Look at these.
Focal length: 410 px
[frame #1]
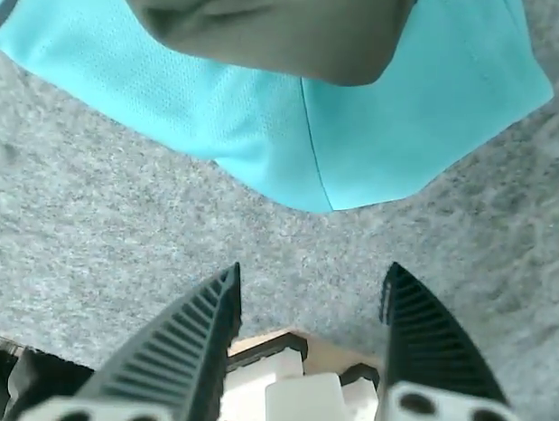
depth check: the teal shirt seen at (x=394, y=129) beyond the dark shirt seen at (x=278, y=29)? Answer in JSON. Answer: {"value": true}
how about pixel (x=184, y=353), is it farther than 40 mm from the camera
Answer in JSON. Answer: {"value": true}
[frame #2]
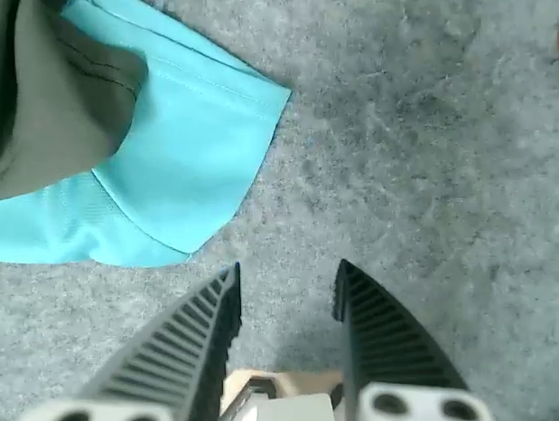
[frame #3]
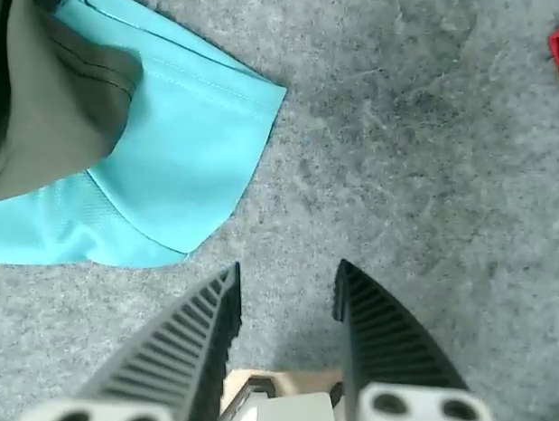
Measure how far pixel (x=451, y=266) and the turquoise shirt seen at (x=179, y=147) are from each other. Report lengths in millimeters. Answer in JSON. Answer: {"value_mm": 162}
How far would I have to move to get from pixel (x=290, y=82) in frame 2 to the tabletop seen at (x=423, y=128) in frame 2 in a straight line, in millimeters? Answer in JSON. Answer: {"value_mm": 73}
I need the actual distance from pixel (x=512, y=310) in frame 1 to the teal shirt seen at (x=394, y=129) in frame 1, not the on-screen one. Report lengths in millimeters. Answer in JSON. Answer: {"value_mm": 143}
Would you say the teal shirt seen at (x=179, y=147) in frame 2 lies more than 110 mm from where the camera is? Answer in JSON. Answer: {"value": true}
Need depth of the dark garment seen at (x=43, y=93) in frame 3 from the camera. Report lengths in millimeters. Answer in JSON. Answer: {"value_mm": 164}
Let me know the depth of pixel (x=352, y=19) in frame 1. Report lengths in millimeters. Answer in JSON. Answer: {"value_mm": 111}
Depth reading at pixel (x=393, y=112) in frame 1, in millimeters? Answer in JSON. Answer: {"value_mm": 160}
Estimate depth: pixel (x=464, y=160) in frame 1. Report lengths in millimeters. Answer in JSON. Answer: {"value_mm": 182}
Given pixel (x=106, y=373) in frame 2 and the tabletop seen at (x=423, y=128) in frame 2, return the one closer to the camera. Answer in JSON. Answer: {"value": "pixel (x=106, y=373) in frame 2"}
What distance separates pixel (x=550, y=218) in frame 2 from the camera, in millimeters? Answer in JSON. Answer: {"value_mm": 227}
